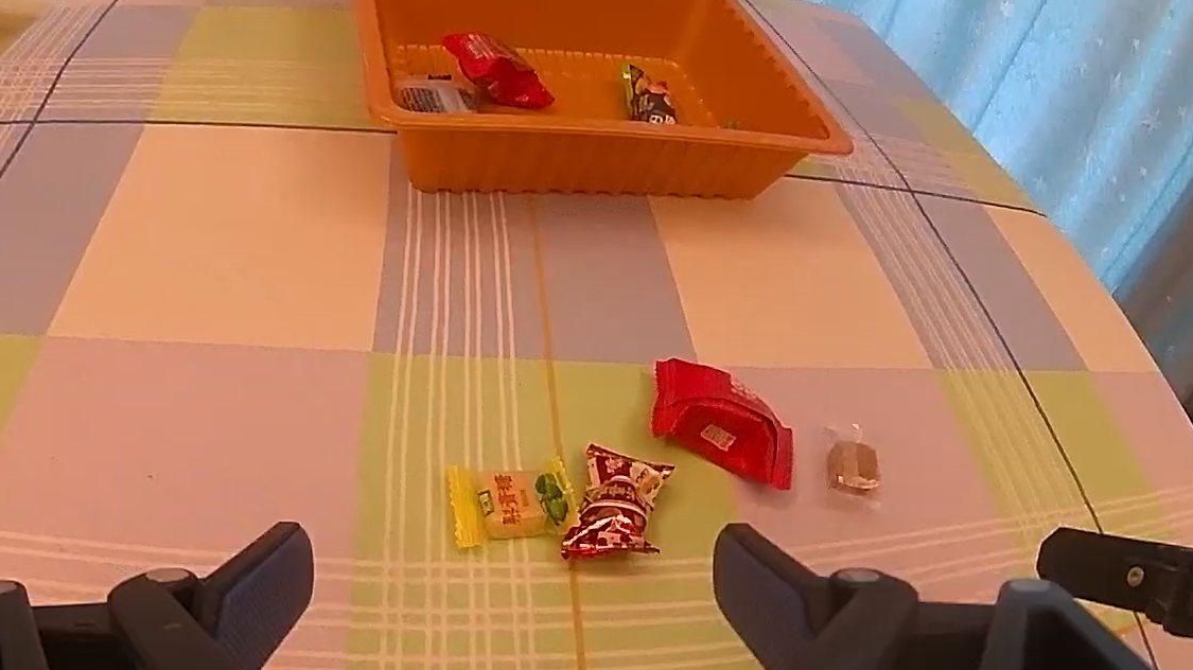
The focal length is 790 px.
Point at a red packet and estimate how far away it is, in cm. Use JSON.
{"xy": [703, 407], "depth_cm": 30.2}
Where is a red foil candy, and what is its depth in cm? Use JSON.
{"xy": [615, 508], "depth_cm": 27.3}
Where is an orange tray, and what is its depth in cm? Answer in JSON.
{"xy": [579, 20], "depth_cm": 52.0}
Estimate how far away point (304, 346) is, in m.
0.321
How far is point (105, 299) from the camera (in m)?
0.318
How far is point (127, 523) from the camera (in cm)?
24.9
